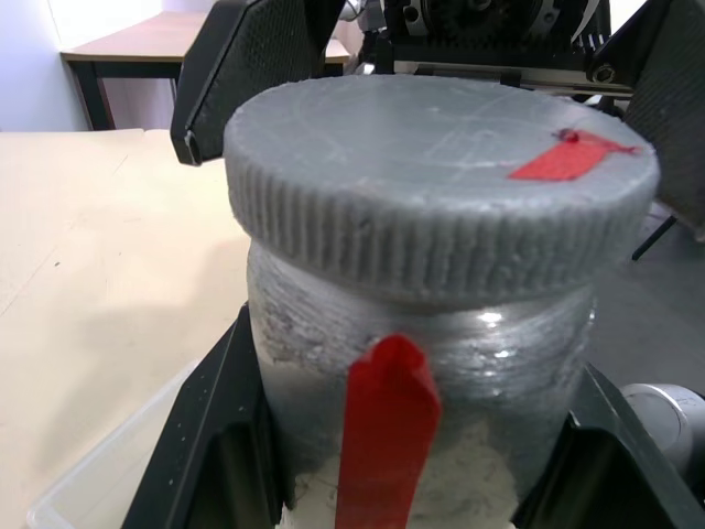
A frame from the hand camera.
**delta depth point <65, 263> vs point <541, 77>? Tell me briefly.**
The gap is 10.8 inches.

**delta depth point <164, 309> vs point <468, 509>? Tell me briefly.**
The gap is 11.0 inches.

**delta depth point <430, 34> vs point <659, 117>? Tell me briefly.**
The gap is 1.6 inches.

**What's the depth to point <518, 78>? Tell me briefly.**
Point <518, 78> sits about 4.6 inches away.

